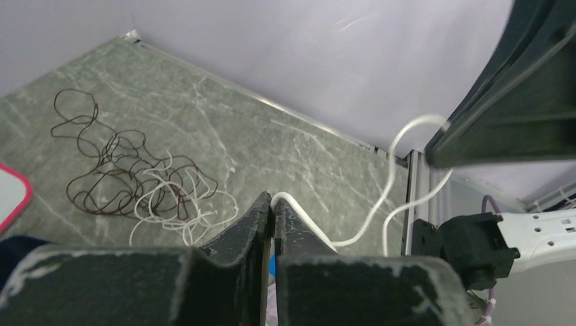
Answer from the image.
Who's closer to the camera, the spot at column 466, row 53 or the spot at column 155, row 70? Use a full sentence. Between the spot at column 155, row 70 and the spot at column 466, row 53, the nearer to the camera turns out to be the spot at column 466, row 53.
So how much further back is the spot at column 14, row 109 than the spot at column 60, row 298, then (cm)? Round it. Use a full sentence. The depth of the spot at column 14, row 109 minus the depth of the spot at column 60, row 298 comes out to 44 centimeters.
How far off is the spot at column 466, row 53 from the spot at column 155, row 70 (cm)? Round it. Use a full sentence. The spot at column 155, row 70 and the spot at column 466, row 53 sit about 59 centimeters from each other.
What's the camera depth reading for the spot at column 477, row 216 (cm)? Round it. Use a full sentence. The depth of the spot at column 477, row 216 is 38 centimeters.
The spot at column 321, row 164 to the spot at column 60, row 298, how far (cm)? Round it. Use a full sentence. The distance separating the spot at column 321, row 164 and the spot at column 60, row 298 is roughly 54 centimeters.
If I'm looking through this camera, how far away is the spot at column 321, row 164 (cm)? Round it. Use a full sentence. The spot at column 321, row 164 sits 57 centimeters from the camera.
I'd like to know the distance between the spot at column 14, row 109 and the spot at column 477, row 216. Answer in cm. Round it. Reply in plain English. Straight-line distance, the spot at column 14, row 109 to the spot at column 477, row 216: 71 centimeters.
